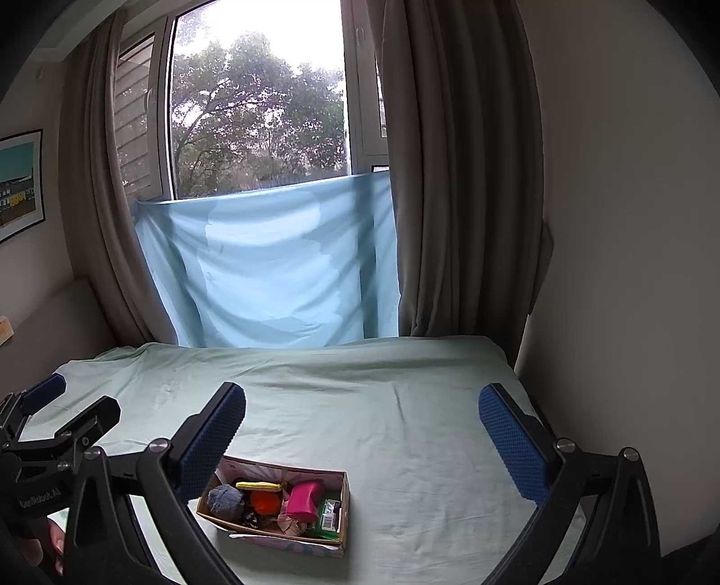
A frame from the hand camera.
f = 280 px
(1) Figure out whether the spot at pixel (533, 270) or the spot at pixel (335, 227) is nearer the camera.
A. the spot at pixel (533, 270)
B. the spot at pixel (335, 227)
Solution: A
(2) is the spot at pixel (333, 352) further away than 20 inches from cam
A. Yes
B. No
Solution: A
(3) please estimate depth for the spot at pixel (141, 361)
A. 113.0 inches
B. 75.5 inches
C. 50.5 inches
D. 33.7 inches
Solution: D
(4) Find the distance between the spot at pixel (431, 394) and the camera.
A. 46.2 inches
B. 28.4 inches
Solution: B
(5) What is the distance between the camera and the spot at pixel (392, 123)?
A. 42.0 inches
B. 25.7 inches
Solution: B
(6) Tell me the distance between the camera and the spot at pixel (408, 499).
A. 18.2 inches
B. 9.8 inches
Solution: A
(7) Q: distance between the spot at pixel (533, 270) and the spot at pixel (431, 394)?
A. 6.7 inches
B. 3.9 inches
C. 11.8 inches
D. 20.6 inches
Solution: D
